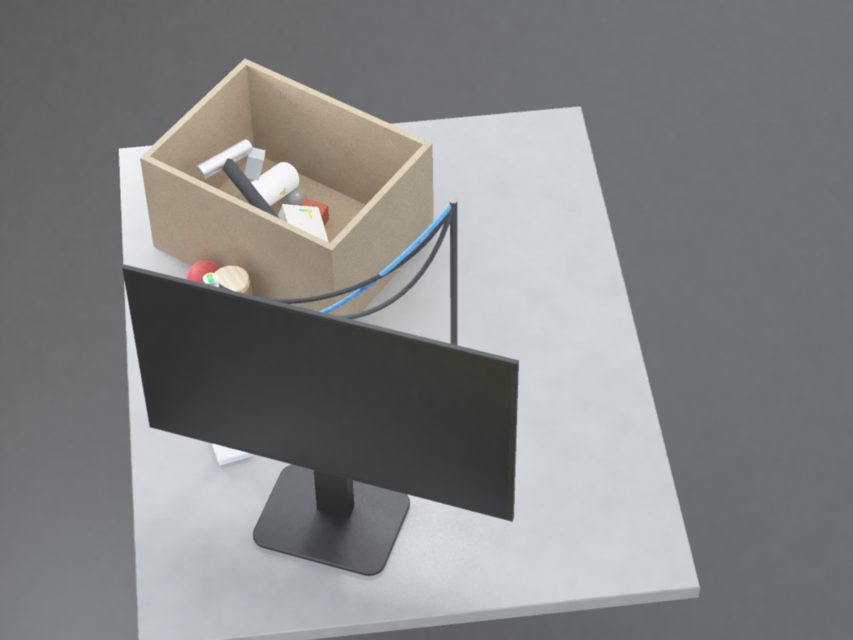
the ball at (x=296, y=197) camera range	3.87 meters
the block at (x=254, y=163) depth (from camera)	3.78 meters
nearest to cam (the point at (x=198, y=237)|the monitor at (x=327, y=413))	the monitor at (x=327, y=413)
lens-to-point at (x=220, y=498) distance	3.47 meters
the point at (x=424, y=467) distance to camera	3.25 meters
